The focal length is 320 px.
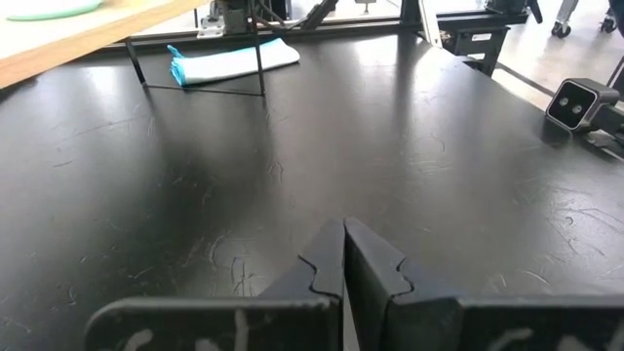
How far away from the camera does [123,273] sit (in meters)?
0.22

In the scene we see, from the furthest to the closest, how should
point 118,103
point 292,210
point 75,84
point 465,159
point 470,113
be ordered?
point 75,84 → point 118,103 → point 470,113 → point 465,159 → point 292,210

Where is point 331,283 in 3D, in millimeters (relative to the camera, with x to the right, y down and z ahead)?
(3, 21, 62)

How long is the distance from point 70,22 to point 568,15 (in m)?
3.99

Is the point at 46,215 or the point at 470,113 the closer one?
the point at 46,215

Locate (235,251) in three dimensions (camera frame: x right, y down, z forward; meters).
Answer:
(-0.057, 0.052, 0.229)

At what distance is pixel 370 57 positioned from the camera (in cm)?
54.3

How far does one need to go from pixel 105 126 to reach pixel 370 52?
0.43 meters

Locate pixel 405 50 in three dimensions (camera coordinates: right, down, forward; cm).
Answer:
(16.3, -23.2, 56.4)

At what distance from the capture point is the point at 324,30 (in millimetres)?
648

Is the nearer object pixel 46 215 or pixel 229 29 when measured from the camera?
pixel 46 215

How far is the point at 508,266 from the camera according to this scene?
0.688 ft

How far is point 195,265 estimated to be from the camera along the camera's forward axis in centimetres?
22.0

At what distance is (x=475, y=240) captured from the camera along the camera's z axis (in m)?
0.23

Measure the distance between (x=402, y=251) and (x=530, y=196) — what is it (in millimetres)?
132

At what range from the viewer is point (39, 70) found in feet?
0.54

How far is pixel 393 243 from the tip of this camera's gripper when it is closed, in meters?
0.13

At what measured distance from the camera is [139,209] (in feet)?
0.88

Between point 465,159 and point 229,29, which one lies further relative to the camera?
point 229,29

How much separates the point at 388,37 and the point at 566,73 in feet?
8.04

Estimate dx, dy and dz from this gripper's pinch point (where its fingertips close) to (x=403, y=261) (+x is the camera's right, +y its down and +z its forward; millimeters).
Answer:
(10, 0, -38)

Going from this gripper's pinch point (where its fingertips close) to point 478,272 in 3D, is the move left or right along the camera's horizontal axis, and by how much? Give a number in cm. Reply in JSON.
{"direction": "right", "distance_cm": 9.8}

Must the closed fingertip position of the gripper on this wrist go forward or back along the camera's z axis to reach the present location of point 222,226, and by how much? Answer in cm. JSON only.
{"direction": "forward", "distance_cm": 13.9}

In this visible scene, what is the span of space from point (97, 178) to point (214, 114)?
0.494 ft

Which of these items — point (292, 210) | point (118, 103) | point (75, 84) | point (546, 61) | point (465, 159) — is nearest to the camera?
point (292, 210)

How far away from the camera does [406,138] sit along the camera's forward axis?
0.34 metres

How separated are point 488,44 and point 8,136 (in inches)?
34.43
